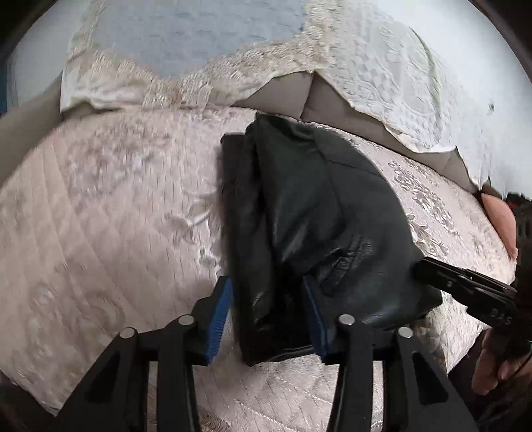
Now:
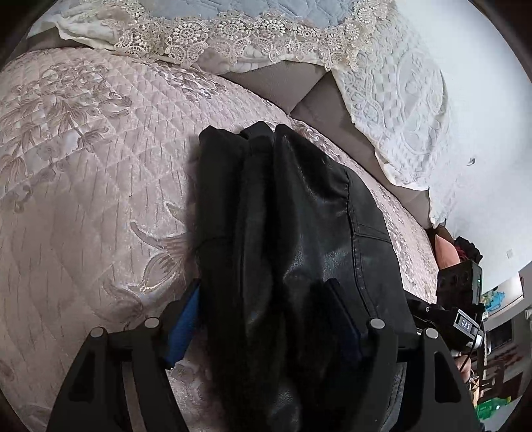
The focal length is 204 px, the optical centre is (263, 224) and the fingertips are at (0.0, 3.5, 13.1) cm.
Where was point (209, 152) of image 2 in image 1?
[227, 150]
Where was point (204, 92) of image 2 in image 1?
[221, 119]
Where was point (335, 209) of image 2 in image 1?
[307, 149]
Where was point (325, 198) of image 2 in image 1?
[297, 143]
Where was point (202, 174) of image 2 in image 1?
[222, 160]
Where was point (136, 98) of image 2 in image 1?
[172, 133]
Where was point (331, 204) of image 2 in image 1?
[302, 146]
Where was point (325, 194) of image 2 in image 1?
[296, 140]
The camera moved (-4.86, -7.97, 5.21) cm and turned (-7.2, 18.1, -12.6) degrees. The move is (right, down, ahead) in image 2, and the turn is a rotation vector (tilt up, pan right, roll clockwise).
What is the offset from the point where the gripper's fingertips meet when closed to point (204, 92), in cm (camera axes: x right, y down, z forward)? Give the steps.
In image 1: (221, 119)
Lens distortion: too large to triangulate
Estimated depth ≈ 23.7 cm
Right of the camera ≈ -8.5 cm
Down from the camera ≈ -18.8 cm
From the fingertips = (right, down, depth) - fingertips = (-8.5, -18.8, 23.7) - (0.0, 3.5, 13.1) = (-8.5, -22.3, 10.6) cm
Would the fingertips close on that exact spot? no
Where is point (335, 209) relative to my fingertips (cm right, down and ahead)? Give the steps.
In image 1: (307, 149)
Lens distortion: small
Without the rotation = (307, 149) rotated by (7.2, -18.1, 12.6) degrees = (261, 126)
Parallax in y = 126 - 209 = -83 px
Pixels from centre = 126 - 224 = -98 px
Depth = (focal length * move down - pixels from centre * move ahead) / parallax = (204 * (-7.97) - (-98) * 5.21) / (-83) = (-1625.88 - (-510.58)) / (-83) = -1115.3 / (-83) = 13.4 cm
Right of the camera ≈ 5.0 cm
Down from the camera ≈ -1.0 cm
From the fingertips = (right, down, depth) - fingertips = (5.0, -1.0, 13.4) - (0.0, 3.5, 13.1) = (5.0, -4.5, 0.3) cm
Would the fingertips close on that exact spot? no
